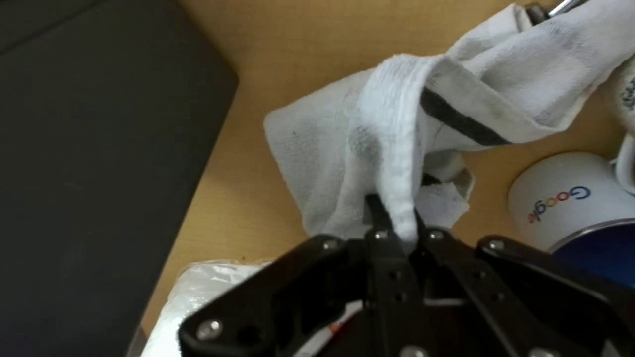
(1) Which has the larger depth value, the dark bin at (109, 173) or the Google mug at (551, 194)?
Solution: Google mug
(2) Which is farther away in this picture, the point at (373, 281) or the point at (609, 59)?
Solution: point at (609, 59)
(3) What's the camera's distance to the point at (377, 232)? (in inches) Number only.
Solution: 5.1
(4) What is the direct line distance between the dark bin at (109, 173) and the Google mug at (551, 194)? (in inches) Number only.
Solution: 12.1
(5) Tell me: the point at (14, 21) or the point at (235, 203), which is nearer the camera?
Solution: point at (14, 21)
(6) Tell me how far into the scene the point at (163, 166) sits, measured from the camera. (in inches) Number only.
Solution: 7.0
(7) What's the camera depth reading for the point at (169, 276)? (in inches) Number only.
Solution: 18.4
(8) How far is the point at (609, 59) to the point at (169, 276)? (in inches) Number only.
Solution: 19.1
